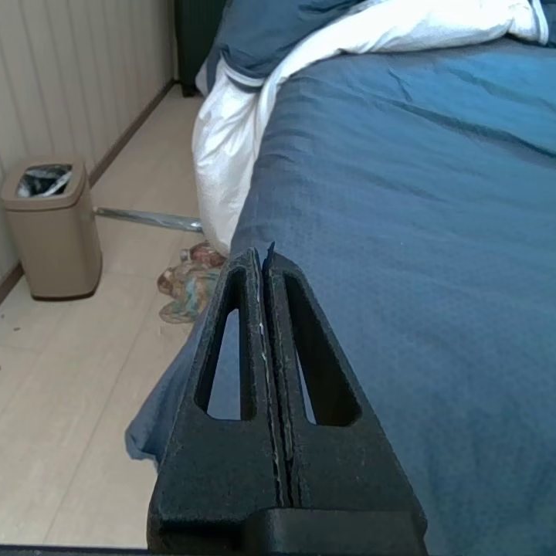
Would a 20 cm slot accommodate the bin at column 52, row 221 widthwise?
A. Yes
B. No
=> A.
